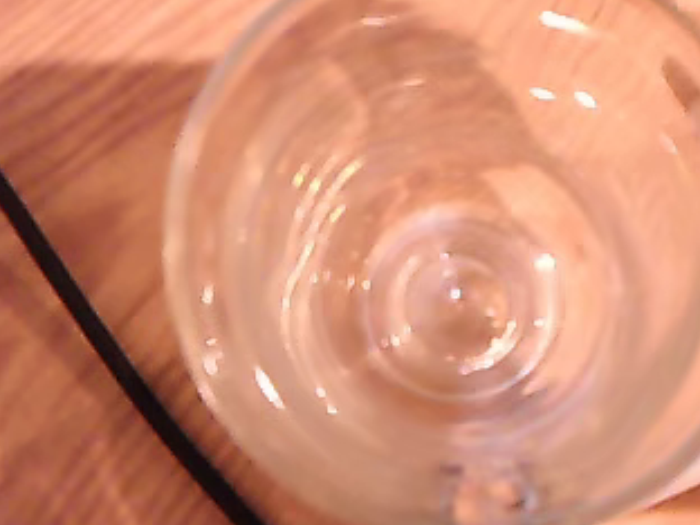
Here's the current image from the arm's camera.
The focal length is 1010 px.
> how far pixel (245, 501) from pixel (10, 243)
Use cm. Number only.
7.4
> Any idea how far pixel (158, 366) is from pixel (41, 250), in cm? Number only.
3.5
> I'd like to know the distance between pixel (99, 10) and pixel (120, 77). Use cm. Number only.
1.7
> Please tell me the depth of pixel (120, 77) as seen from the camera. Use cm. Number only.
23.3
> Checking: how far is pixel (10, 243) from my camera right now, in cm? Number only.
22.4
> Guess how far pixel (99, 10) is from the lens. Use cm. Number only.
23.7
